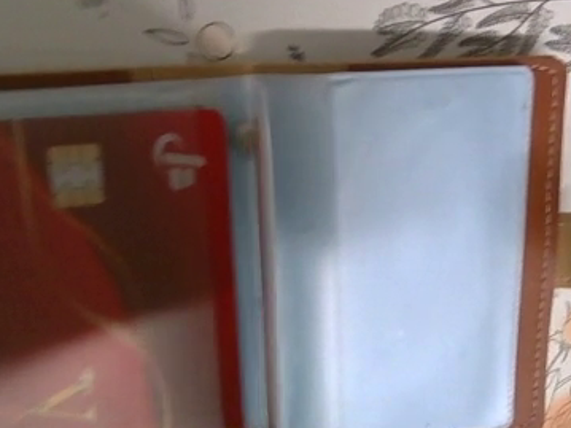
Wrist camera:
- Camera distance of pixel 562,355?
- 18.0 centimeters
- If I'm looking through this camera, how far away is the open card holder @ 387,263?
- 13.6 centimeters
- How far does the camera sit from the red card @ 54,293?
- 11.4 centimeters
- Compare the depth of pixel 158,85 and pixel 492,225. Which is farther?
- pixel 492,225
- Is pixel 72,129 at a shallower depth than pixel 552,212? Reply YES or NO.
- YES
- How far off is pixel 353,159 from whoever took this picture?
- 12.6 centimeters
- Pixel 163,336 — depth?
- 12.3 centimeters
